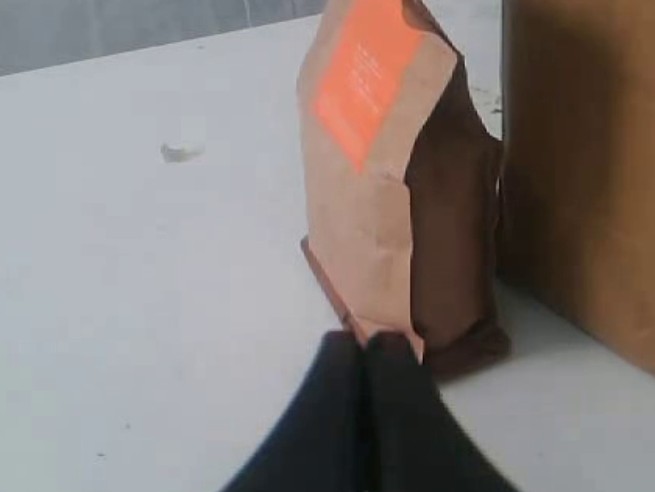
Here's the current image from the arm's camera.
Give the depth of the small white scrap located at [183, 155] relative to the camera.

53.1cm

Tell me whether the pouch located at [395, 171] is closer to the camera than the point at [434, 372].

Yes

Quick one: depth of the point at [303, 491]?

7.6cm

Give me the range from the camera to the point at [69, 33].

72.6cm

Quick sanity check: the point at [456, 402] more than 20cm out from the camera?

Yes

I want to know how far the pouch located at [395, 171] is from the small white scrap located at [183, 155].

29.3cm

